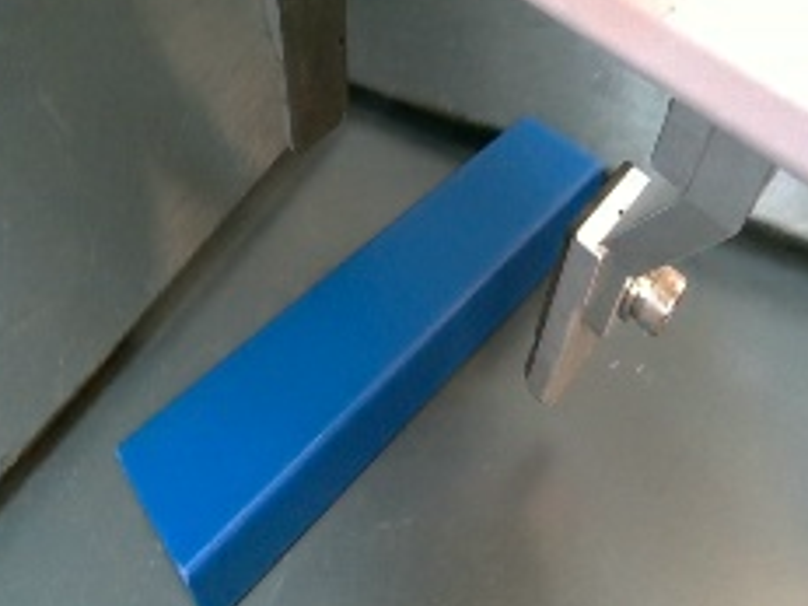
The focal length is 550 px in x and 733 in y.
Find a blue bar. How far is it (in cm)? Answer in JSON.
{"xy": [260, 446], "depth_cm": 12.0}
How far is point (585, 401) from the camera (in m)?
0.152
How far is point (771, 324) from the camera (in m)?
0.167
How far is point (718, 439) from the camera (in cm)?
14.5
